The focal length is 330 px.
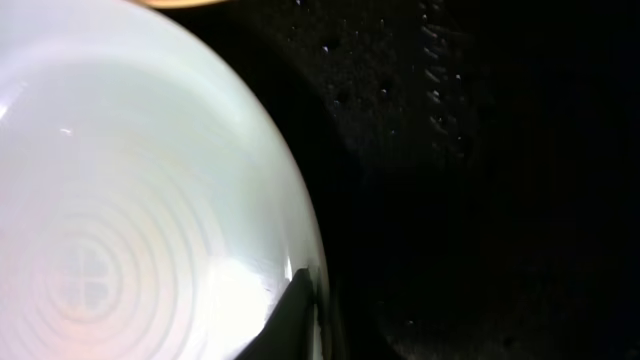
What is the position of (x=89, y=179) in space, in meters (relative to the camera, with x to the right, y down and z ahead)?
(-0.081, 0.000, 0.115)

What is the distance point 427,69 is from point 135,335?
0.13m

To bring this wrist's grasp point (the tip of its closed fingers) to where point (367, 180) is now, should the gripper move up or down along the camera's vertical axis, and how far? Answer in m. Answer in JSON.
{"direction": "up", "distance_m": 0.034}

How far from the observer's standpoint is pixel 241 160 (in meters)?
0.10

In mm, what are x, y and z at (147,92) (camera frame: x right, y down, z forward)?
(-57, -29, 109)

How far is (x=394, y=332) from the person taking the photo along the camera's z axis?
98 millimetres

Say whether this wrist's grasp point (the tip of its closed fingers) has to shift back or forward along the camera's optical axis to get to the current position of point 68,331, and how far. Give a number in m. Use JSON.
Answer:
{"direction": "forward", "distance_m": 0.025}

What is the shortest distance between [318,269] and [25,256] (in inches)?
4.45

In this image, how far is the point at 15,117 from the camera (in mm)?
119

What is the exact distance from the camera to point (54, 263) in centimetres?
11.9

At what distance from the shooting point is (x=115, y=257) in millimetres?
114

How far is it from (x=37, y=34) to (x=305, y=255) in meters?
0.12

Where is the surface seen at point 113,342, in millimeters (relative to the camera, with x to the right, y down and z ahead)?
(-74, 60, 117)

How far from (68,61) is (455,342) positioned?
158mm

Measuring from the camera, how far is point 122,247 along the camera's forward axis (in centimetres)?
11.3

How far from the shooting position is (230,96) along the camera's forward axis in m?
0.10

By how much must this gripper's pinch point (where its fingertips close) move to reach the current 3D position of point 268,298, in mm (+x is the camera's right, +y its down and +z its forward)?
(-15, 3, 8)

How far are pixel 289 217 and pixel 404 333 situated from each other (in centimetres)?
4.9

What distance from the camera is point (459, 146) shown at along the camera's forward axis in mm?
92

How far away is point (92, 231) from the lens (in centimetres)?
11.6

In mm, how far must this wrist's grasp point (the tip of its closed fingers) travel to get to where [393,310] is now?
24
